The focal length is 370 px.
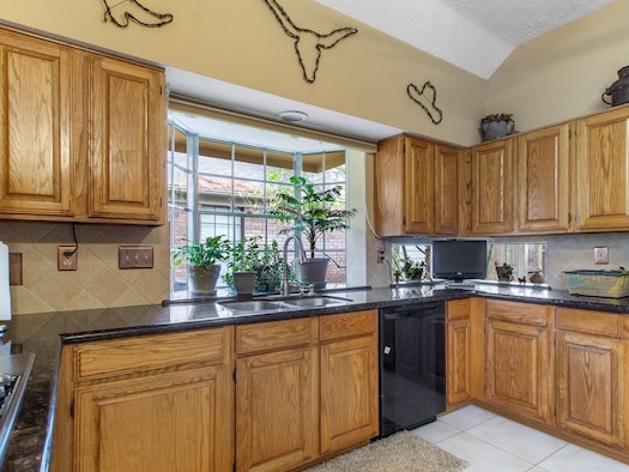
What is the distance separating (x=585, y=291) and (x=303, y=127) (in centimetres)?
227

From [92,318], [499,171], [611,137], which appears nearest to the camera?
[92,318]

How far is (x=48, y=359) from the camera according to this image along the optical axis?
45.0 inches

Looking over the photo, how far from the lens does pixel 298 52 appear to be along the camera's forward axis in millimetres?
2261

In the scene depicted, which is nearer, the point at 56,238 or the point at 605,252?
the point at 56,238

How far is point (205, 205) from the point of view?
107 inches

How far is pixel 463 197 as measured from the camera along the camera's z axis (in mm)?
3240

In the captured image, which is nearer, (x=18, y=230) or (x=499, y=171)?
(x=18, y=230)

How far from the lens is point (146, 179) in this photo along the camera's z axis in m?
1.89

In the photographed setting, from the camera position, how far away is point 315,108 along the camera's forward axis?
7.79 feet

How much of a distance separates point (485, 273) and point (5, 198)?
3263 millimetres

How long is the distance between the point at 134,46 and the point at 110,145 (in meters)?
0.50

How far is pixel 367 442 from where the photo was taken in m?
2.26

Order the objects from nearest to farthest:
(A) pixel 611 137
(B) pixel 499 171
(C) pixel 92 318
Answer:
1. (C) pixel 92 318
2. (A) pixel 611 137
3. (B) pixel 499 171

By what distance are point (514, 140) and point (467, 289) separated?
1260 millimetres

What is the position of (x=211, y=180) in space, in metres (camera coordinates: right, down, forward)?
(-0.77, -0.42, 2.77)

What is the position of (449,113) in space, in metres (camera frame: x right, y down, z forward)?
(1.16, -1.05, 3.11)

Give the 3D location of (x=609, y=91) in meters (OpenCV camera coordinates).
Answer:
(2.01, -0.98, 2.43)

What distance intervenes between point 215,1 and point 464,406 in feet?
10.5

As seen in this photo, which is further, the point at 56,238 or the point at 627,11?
the point at 627,11

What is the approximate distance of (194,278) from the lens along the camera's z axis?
238 cm

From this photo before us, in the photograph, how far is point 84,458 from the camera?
147 centimetres

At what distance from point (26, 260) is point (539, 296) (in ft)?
9.99
